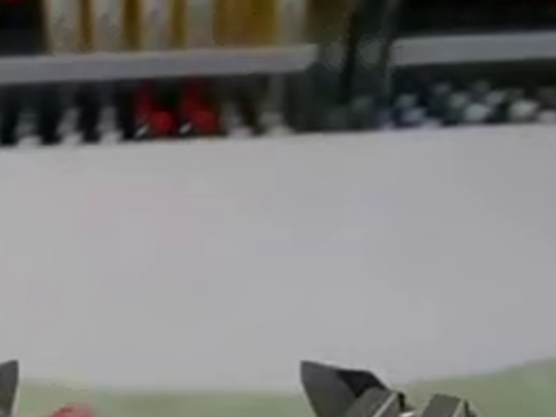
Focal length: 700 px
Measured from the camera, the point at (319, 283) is 0.449 meters away.
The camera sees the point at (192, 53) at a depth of 1.101 meters.
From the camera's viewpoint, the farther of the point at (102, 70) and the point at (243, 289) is the point at (102, 70).
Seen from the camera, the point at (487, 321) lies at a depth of 0.432 meters.
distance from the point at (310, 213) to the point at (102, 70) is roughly 0.656 meters
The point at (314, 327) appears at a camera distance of 0.410 meters.
